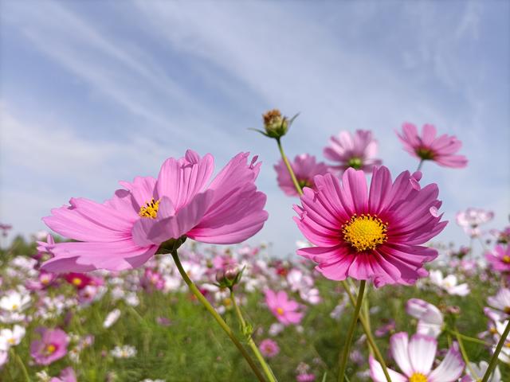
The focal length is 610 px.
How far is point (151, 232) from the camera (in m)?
0.210
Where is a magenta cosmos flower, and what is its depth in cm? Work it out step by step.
Pixel: (160, 215)
Opposite edges: (52, 247), (254, 186)
Size in pixels = √((254 − 52)² + (247 − 186)²) = 211 px
True size ≈ 7.9 cm
Depth = focal length × true size ÷ size in pixels = 610 × 7.9 ÷ 211 = 22.8 cm
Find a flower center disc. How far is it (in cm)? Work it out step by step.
Pixel: (365, 231)
Opposite edges: (342, 231), (386, 231)
Size in pixels = 386 − 342 = 44 px
True size ≈ 1.9 cm
Depth = focal length × true size ÷ size in pixels = 610 × 1.9 ÷ 44 = 26.3 cm
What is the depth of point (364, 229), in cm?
26.3
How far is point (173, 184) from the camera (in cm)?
25.4
